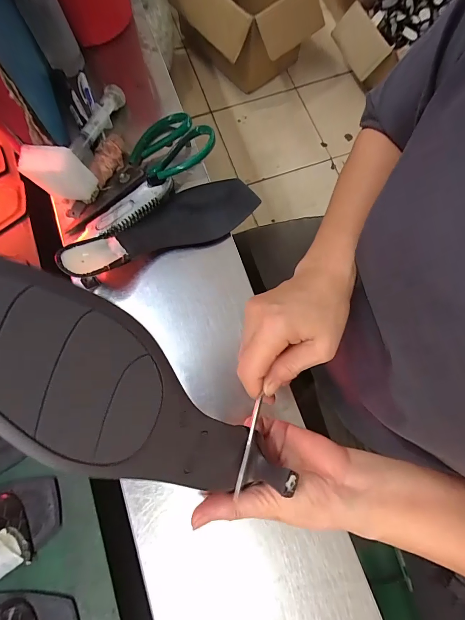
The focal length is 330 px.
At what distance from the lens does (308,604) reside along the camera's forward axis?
0.991 ft

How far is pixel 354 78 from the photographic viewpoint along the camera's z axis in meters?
1.461

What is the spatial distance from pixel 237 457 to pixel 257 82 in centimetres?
167.9

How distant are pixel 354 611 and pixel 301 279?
1.021 ft

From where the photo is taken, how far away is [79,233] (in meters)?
0.398

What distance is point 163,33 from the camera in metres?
1.455

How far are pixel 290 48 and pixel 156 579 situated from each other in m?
1.752

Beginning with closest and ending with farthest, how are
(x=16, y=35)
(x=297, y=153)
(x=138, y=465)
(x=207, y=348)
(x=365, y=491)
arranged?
1. (x=138, y=465)
2. (x=365, y=491)
3. (x=207, y=348)
4. (x=16, y=35)
5. (x=297, y=153)

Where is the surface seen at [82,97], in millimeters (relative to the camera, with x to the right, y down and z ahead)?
(-208, -294, 454)

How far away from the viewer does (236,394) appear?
353 mm

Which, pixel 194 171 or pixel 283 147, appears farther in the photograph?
pixel 283 147

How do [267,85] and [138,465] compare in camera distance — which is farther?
[267,85]

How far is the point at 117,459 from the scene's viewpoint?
17.9 centimetres

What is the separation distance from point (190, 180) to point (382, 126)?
224 mm

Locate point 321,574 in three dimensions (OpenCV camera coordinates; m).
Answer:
(0.084, 0.249, 0.309)

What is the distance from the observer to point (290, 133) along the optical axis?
1.504 meters

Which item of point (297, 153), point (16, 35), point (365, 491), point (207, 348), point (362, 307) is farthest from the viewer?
point (297, 153)

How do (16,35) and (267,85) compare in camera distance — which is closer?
(16,35)

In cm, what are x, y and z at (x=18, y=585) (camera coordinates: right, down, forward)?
(-21.0, 26.9, 32.1)

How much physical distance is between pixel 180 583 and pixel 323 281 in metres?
0.325

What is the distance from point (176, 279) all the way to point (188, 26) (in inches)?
63.39

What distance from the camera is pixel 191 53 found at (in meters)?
1.649

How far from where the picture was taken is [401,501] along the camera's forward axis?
245mm
